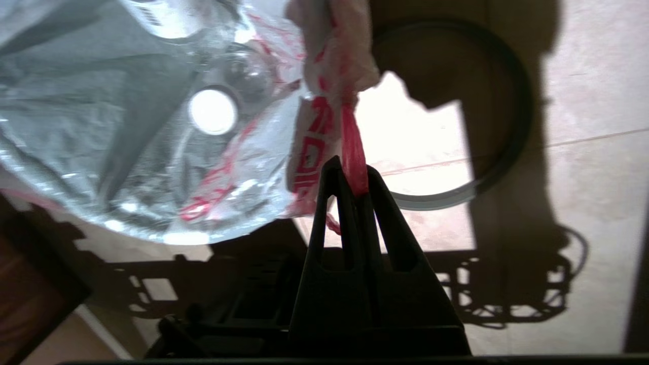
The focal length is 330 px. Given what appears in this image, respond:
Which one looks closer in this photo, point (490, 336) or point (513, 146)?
point (513, 146)

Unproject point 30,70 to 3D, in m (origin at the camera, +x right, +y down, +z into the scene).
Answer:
(-0.211, -0.082, 0.235)

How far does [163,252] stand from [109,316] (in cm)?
32.5

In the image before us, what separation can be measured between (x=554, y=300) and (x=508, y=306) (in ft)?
0.229

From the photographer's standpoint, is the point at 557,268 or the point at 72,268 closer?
the point at 557,268

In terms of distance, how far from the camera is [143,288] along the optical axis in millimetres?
737

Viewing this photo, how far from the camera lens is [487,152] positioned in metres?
0.439

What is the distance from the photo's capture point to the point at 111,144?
250 mm

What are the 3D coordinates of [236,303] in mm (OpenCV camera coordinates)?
(-135, 183, 502)

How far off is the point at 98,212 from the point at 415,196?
0.400 meters

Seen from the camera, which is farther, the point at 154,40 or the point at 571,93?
the point at 571,93

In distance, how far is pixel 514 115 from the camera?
40.8cm

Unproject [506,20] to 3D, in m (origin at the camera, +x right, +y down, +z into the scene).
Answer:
(0.202, -0.183, 0.359)

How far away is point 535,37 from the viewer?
36.2 centimetres

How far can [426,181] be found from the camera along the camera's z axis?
48.2 centimetres

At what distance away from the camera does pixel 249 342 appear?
0.407 meters

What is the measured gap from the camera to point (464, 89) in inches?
16.00

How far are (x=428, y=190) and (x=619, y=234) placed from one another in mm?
270

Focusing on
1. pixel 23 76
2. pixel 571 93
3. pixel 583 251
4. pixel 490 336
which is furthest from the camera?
pixel 490 336

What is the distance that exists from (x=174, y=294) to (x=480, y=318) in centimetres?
63.1

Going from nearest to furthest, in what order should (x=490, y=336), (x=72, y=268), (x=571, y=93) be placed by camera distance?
1. (x=571, y=93)
2. (x=490, y=336)
3. (x=72, y=268)

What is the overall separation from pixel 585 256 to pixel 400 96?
0.371 m

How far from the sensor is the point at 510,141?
42.4cm
